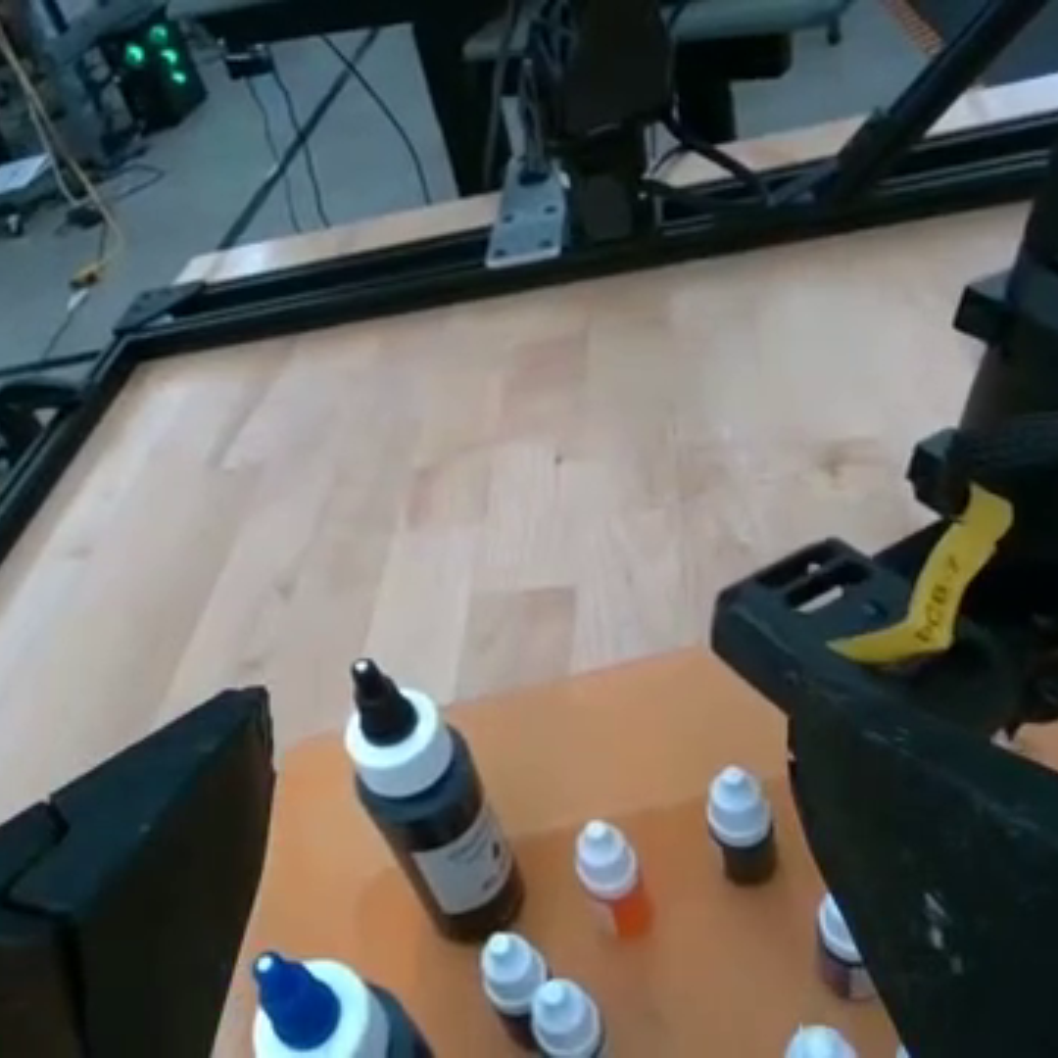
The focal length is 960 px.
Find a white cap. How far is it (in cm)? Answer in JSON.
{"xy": [736, 797], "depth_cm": 28.8}
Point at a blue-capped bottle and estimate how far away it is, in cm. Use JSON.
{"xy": [330, 1015], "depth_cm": 19.6}
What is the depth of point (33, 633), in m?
0.507
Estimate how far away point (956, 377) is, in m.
0.452
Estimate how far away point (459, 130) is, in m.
1.019
